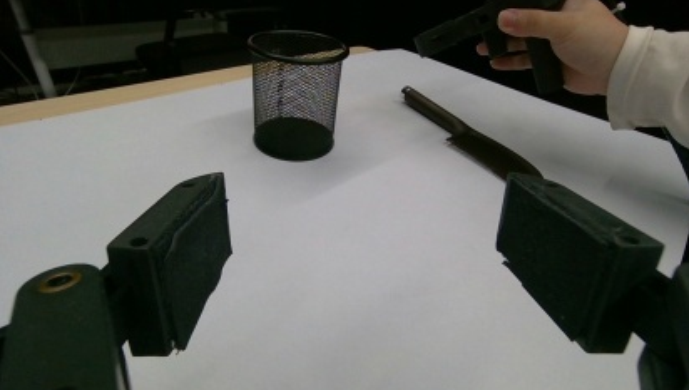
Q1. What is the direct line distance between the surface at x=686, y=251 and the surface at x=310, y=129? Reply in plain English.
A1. It's about 347 millimeters.

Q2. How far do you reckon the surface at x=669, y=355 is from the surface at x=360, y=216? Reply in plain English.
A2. I get 239 millimeters.

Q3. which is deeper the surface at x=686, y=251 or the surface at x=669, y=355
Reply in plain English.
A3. The surface at x=686, y=251 is the farther one.

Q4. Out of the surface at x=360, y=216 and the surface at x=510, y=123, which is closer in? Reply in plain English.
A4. The surface at x=360, y=216, by the look of it.

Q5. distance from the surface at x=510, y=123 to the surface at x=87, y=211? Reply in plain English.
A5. Estimated: 485 millimeters.

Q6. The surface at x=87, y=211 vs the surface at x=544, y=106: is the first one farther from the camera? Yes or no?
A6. no

